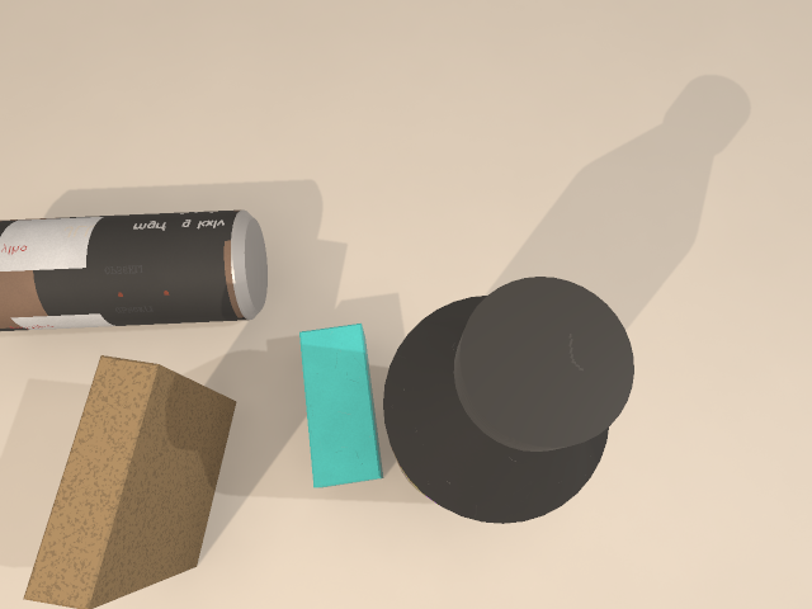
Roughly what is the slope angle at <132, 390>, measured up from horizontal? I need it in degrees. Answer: 0
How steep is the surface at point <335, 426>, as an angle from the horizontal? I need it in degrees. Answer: 0
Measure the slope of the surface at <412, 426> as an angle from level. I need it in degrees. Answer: 65
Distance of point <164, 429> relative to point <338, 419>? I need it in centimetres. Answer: 7.4
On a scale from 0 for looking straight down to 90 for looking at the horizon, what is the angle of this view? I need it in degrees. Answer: 17
